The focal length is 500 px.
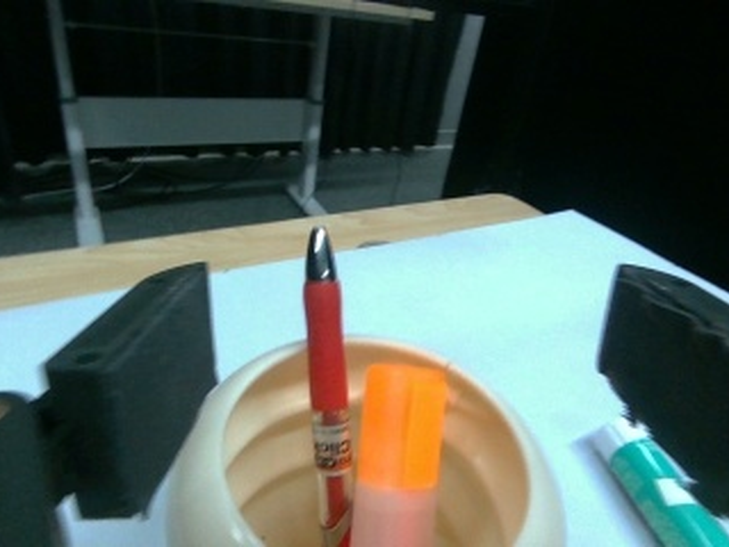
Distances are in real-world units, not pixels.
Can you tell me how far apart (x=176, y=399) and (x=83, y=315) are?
252 millimetres

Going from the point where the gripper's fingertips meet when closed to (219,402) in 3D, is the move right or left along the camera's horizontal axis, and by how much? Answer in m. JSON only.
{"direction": "left", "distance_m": 0.048}

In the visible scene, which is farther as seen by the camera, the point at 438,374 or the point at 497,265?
the point at 497,265

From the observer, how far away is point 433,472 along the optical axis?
0.463 feet

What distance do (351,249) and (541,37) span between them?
3.349 ft

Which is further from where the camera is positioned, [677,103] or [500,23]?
[500,23]

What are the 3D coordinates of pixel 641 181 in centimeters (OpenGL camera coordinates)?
(55.3, 18.4, -98.6)

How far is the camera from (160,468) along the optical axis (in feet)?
0.259

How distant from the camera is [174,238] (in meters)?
0.426

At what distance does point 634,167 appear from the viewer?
39.44 inches

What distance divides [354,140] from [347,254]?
6.785ft

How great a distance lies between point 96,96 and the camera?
1.523m

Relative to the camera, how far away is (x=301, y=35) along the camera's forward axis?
5.652 feet

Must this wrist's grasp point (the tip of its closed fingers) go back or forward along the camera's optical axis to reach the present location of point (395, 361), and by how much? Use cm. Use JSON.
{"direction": "forward", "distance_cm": 4.8}

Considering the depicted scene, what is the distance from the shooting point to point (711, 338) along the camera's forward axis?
68mm

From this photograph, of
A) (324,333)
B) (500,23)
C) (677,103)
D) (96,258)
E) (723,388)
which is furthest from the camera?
(500,23)

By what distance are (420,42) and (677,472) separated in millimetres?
2351

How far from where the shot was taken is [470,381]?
0.153 metres

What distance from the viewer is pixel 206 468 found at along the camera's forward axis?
115 mm

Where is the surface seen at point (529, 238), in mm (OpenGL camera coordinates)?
(163, 35, -488)

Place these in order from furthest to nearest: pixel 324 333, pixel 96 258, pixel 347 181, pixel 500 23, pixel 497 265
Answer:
1. pixel 347 181
2. pixel 500 23
3. pixel 497 265
4. pixel 96 258
5. pixel 324 333

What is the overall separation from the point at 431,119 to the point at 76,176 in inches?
67.69

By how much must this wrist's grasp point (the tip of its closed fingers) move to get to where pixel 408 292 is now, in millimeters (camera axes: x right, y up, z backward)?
(24, -7, -257)

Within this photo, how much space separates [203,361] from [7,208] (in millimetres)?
1840

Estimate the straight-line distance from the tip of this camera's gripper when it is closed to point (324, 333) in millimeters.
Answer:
39

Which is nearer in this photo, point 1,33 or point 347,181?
point 1,33

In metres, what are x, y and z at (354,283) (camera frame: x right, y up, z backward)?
(-0.008, -0.008, -0.370)
